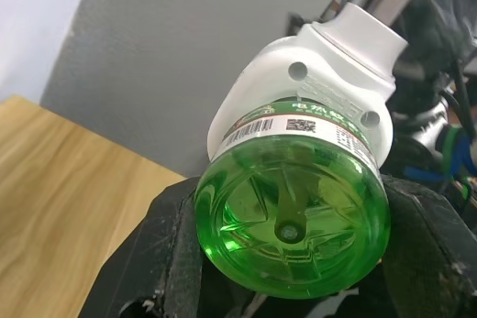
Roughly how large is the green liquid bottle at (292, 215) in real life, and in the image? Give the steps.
Actual size ≈ 5.0 cm
Edge pixels: (292, 102), (292, 298)
Size in the image = 298 − 102 = 196 px
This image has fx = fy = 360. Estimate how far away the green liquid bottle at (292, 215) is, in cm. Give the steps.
Depth = focal length × actual size / size in the image = 360 × 5.0 / 196 = 9.2 cm
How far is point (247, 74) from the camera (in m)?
0.115
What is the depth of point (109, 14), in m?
0.650
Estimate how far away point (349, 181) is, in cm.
7.8
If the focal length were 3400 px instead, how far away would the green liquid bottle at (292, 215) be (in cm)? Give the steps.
Depth = focal length × actual size / size in the image = 3400 × 5.0 / 196 = 86.7 cm
